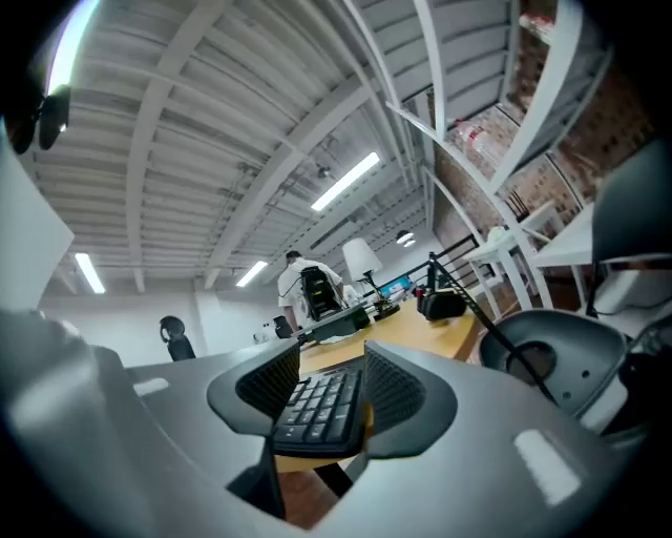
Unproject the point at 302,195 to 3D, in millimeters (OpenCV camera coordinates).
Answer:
(-589, -1279, 2738)

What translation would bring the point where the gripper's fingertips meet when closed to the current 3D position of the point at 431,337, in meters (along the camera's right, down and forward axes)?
(0.166, 0.067, 0.121)

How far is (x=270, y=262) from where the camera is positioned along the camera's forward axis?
437.3 cm

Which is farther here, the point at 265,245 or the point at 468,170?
the point at 265,245

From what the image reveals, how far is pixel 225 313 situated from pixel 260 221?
2.580 meters

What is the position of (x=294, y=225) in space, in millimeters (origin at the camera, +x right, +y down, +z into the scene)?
(-907, -904, 3431)

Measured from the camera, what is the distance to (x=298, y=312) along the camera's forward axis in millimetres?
1231

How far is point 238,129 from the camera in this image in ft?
4.226

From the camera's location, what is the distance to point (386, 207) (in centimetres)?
410.0

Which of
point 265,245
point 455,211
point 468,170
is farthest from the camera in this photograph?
point 265,245

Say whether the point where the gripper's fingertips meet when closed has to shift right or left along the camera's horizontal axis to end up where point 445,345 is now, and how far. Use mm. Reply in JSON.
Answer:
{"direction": "right", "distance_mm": 156}

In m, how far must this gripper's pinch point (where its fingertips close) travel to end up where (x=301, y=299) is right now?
1.158

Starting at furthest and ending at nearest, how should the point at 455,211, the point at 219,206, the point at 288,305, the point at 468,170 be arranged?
the point at 455,211
the point at 219,206
the point at 288,305
the point at 468,170

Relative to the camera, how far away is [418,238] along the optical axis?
4366mm

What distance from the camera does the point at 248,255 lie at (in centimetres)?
362.8

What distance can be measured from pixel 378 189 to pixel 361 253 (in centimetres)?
295.1

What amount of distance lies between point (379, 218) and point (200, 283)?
5.066 m

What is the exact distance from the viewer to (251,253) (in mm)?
3607

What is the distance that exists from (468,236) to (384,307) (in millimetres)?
2552

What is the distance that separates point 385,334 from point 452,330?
210 millimetres

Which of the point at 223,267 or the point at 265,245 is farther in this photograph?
the point at 265,245

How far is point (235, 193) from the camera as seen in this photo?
204.5 centimetres

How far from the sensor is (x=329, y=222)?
3.694 metres

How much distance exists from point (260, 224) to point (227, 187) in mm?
1075

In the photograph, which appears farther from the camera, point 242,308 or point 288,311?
point 242,308

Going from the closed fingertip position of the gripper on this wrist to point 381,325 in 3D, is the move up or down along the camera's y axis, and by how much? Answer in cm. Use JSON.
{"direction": "down", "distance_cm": 15.9}

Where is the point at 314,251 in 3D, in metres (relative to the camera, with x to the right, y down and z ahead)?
(-0.595, -0.408, 4.530)
